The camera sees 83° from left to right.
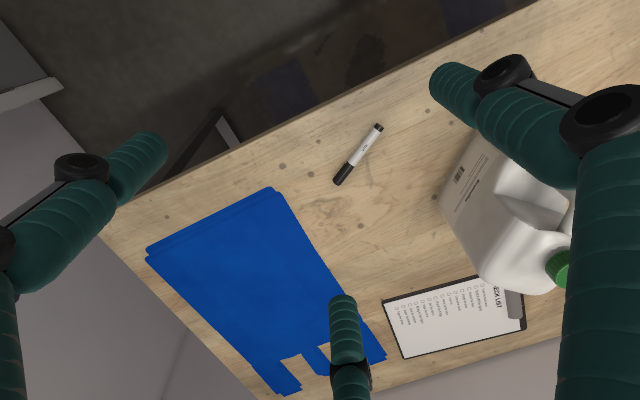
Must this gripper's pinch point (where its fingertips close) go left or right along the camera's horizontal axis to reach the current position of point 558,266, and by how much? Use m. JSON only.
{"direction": "right", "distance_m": 0.297}

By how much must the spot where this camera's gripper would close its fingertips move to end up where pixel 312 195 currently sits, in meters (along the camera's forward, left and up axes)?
(0.547, 0.012, 0.005)

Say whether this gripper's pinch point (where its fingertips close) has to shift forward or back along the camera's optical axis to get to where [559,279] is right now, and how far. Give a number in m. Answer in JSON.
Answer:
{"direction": "forward", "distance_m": 0.286}

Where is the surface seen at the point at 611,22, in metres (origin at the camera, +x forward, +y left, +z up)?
(0.571, -0.457, 0.278)

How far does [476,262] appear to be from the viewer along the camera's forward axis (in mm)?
543

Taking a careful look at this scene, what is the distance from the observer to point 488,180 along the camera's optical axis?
0.565 m

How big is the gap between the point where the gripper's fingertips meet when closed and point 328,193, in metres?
0.546

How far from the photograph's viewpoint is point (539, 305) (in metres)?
0.875

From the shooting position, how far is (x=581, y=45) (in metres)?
0.587

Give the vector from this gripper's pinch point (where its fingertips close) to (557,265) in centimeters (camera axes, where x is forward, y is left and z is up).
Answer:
(28.4, -29.7, -8.5)

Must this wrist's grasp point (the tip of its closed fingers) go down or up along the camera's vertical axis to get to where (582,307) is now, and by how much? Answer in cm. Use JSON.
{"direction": "down", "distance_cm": 1.8}

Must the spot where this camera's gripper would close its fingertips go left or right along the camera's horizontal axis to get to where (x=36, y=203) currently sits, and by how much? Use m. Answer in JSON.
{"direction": "left", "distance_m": 0.073}

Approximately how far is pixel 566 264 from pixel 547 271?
0.097ft

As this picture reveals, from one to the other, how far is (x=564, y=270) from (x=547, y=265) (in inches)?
0.85

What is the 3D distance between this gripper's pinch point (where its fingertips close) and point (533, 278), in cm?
46.6

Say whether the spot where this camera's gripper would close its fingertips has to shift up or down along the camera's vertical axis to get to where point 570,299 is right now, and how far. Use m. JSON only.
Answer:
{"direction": "down", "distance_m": 0.018}

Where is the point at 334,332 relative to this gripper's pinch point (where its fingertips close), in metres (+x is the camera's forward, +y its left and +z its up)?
(0.012, -0.010, -0.069)

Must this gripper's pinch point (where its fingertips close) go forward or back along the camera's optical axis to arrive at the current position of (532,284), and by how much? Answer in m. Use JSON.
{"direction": "forward", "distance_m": 0.352}

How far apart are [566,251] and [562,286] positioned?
4.5 centimetres

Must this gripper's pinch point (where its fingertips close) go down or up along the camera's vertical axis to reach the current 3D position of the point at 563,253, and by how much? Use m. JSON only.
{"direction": "down", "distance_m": 0.071}
